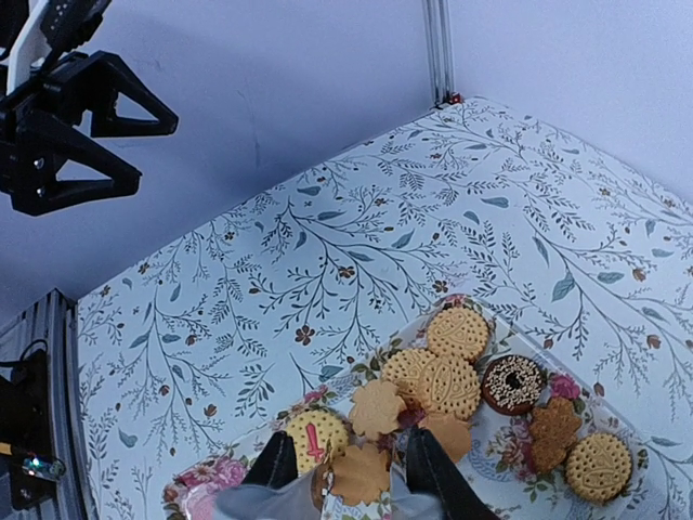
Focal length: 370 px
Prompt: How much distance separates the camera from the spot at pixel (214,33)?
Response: about 385 mm

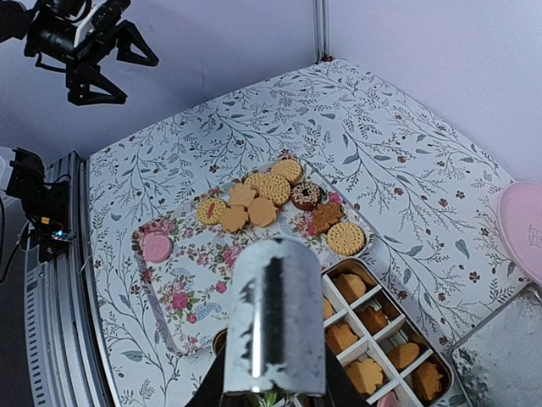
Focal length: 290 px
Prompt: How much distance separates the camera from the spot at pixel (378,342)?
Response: about 259 mm

